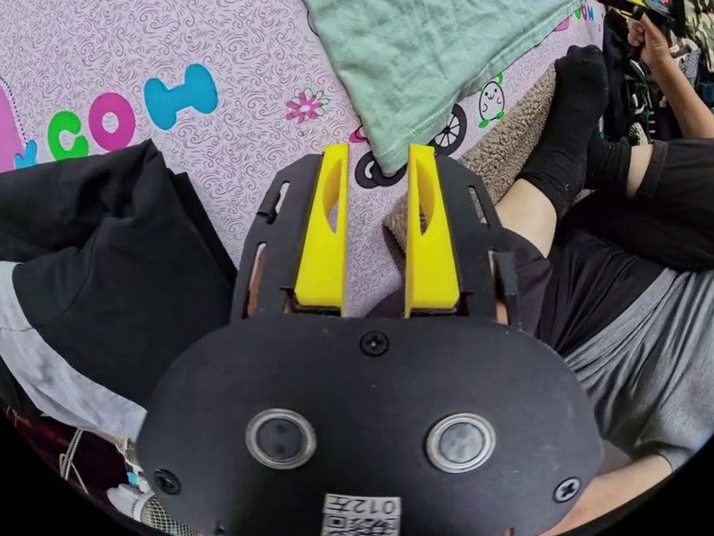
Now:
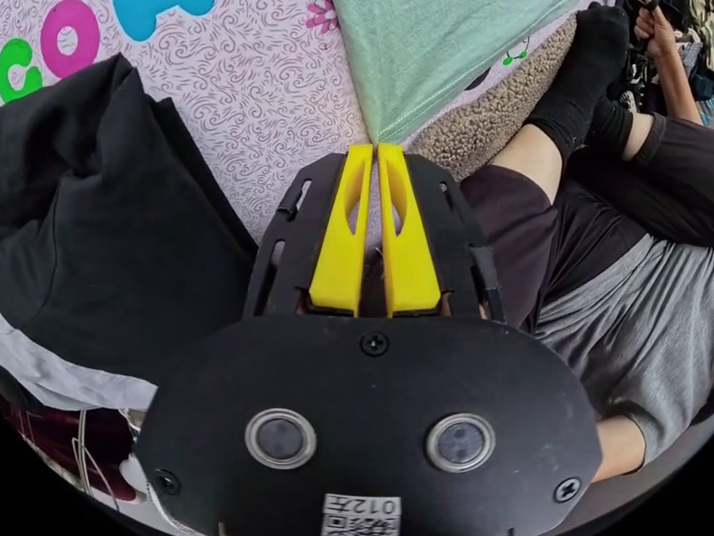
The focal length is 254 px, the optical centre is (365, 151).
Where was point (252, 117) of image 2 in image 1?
[248, 189]
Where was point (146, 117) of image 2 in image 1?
[166, 184]
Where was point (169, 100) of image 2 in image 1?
[184, 174]
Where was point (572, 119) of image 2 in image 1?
[562, 167]
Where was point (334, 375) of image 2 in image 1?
on the gripper
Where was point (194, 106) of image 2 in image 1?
[203, 179]
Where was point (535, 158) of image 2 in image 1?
[525, 211]
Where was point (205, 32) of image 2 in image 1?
[212, 125]
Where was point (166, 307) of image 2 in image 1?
[167, 325]
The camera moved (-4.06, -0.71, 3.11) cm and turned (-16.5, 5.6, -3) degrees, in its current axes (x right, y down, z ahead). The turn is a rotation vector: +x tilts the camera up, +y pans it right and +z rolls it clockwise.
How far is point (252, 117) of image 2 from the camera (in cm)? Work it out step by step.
Same point in image 1: (248, 189)
Lens distortion: too large to triangulate
Depth ≈ 14.5 cm
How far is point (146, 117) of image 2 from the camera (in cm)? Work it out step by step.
Same point in image 1: (166, 184)
Lens distortion: too large to triangulate
Depth ≈ 6.9 cm
